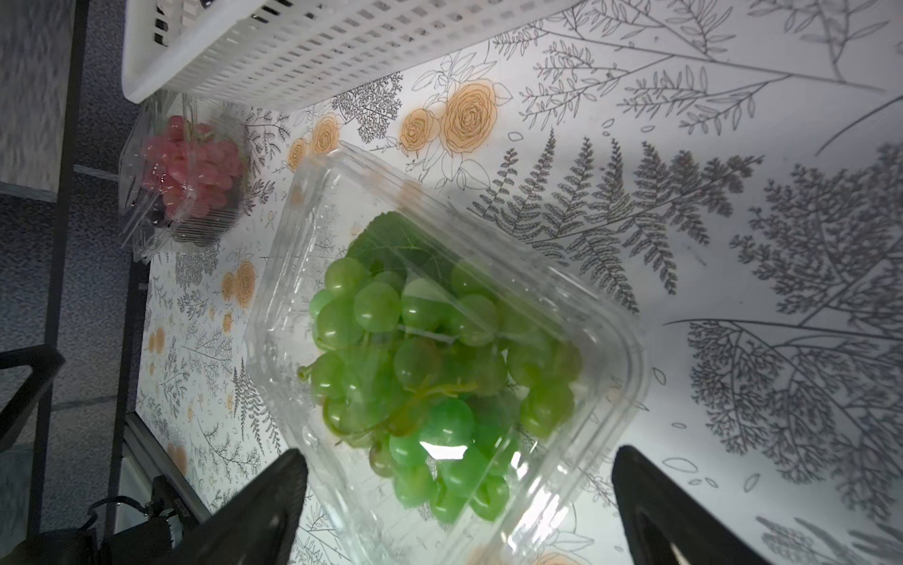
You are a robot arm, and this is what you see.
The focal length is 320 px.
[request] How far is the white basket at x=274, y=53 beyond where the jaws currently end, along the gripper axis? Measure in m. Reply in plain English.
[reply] Something like 0.159 m.
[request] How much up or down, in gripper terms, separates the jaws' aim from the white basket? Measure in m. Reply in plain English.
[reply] That's 0.118 m up, gripper frame.
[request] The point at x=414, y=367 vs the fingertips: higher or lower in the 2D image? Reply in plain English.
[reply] In the 2D image, the point at x=414, y=367 appears higher than the fingertips.
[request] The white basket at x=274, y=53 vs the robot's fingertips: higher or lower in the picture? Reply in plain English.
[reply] In the picture, the white basket at x=274, y=53 appears higher than the robot's fingertips.
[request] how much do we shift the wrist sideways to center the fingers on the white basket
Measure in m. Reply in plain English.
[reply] 0.108 m left, approximately.
